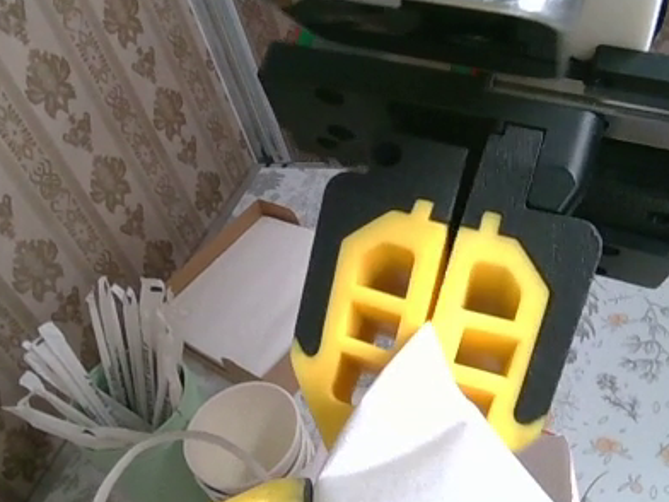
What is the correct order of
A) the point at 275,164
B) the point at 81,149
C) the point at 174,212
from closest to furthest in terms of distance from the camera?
the point at 81,149
the point at 174,212
the point at 275,164

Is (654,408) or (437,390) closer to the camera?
(437,390)

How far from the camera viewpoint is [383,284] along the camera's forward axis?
0.145 meters

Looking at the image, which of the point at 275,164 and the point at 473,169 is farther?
the point at 275,164

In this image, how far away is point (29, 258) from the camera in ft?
2.229

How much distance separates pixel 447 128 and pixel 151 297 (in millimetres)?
425

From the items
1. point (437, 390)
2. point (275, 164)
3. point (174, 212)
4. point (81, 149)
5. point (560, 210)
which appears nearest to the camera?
point (437, 390)

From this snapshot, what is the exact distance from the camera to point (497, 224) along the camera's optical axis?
0.126m

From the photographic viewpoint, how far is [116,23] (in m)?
0.770

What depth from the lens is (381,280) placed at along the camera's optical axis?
14.4 centimetres

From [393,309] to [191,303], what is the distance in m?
0.663

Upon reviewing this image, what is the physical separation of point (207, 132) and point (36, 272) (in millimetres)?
344

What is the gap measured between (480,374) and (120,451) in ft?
1.564

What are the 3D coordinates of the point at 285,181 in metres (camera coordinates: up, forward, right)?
(0.099, 0.967, -0.071)

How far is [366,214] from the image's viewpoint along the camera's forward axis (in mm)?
134

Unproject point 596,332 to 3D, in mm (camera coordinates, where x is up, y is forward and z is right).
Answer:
(-78, 648, 251)

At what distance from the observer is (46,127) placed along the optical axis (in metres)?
0.688

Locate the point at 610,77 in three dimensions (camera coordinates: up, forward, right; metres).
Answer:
(0.033, 0.129, 0.052)

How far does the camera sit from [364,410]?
96 mm

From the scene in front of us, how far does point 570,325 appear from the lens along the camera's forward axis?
0.404ft

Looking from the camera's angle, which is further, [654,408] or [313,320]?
[654,408]

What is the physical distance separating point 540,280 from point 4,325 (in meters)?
0.653
